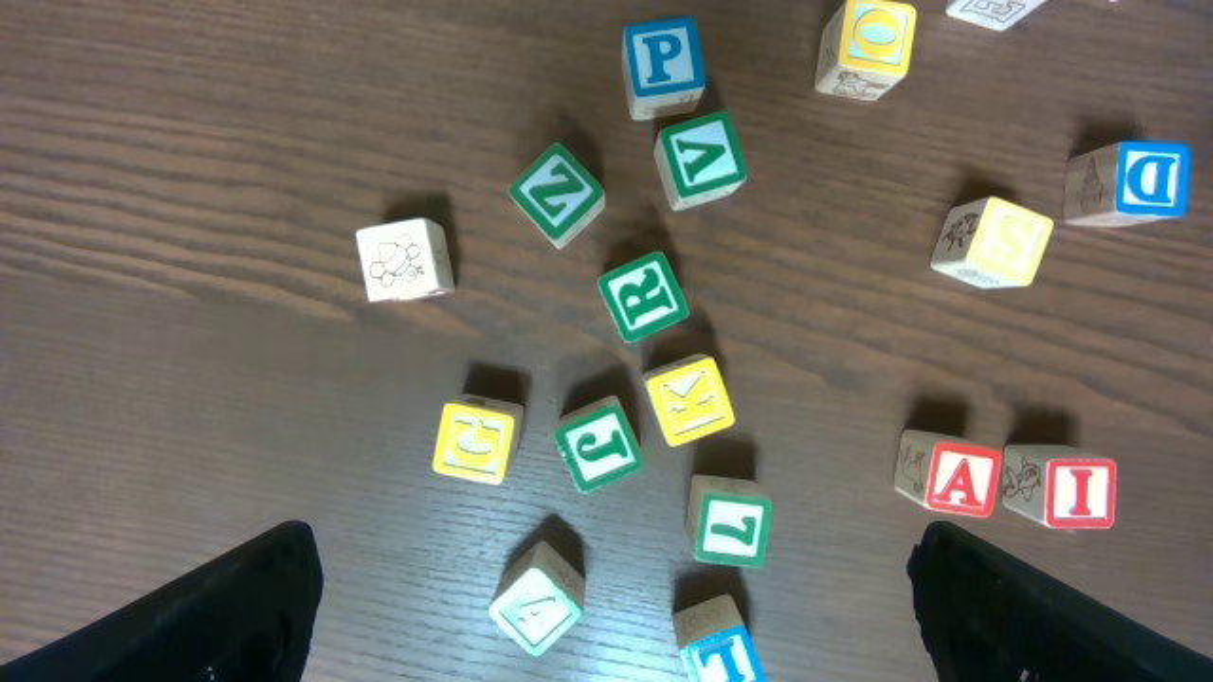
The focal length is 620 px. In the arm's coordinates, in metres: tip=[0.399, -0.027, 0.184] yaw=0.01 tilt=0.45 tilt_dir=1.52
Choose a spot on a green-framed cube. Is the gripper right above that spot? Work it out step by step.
Green-framed cube: at (558, 196)
Where the gripper would land: (596, 420)
Error right in the image ≈ -0.017 m
Error up in the image ≈ 0.092 m
Image right, in the arm's axes = (cos(yaw), sin(yaw)) = (cos(0.01), sin(0.01)) = (1.000, 0.010)
Image up, in the arm's axes = (-sin(yaw), cos(yaw)) = (-0.010, 1.000)
Move = error right × image right + error up × image up = -0.017 × (1.000, 0.010) + 0.092 × (-0.010, 1.000) = (-0.018, 0.092) m
Target = tip + move = (0.399, -0.027) + (-0.018, 0.092) = (0.381, 0.065) m
Length of the move = √((-0.018)² + 0.092²) = 0.094 m
Lined up (within 0.02 m)? 0.094 ≥ 0.02, so no
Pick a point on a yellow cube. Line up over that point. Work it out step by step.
Yellow cube: at (685, 385)
Where the gripper would land: (596, 420)
Error right in the image ≈ 0.037 m
Error up in the image ≈ 0.015 m
Image right, in the arm's axes = (cos(yaw), sin(yaw)) = (cos(0.01), sin(0.01)) = (1.000, 0.010)
Image up, in the arm's axes = (-sin(yaw), cos(yaw)) = (-0.010, 1.000)
Move = error right × image right + error up × image up = 0.037 × (1.000, 0.010) + 0.015 × (-0.010, 1.000) = (0.037, 0.015) m
Target = tip + move = (0.399, -0.027) + (0.037, 0.015) = (0.436, -0.012) m
Length of the move = √(0.037² + 0.015²) = 0.040 m
Already lined up (within 0.02 m)? 0.040 ≥ 0.02, so no
